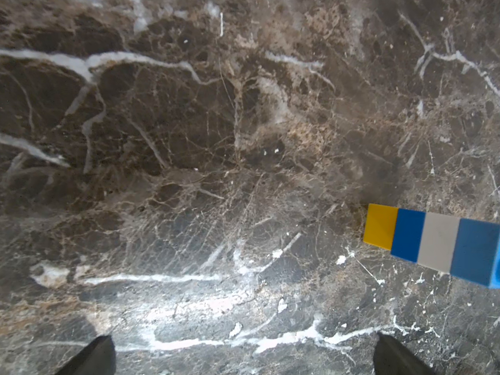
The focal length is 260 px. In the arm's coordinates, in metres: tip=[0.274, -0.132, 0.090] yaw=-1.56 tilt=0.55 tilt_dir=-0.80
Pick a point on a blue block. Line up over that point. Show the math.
Blue block: at (408, 228)
Going straight down, the gripper lands at: (193, 275)
Gap right in the picture: about 0.135 m
Gap up in the picture: about 0.027 m
Picture right, in the arm's axes = (cos(yaw), sin(yaw)) = (cos(-1.56), sin(-1.56)) = (0.011, -1.000)
Picture up, in the arm's axes = (-sin(yaw), cos(yaw)) = (1.000, 0.011)
Move = gap right * picture right + gap up * picture up = 0.135 * (0.011, -1.000) + 0.027 * (1.000, 0.011) = (0.028, -0.135) m
Target = tip + move = (0.274, -0.132) + (0.028, -0.135) = (0.302, -0.267) m
Distance to move = sqrt(0.028^2 + (-0.135)^2) = 0.138 m
Lined up to begin with (within 0.02 m)? 0.138 >= 0.02, so no
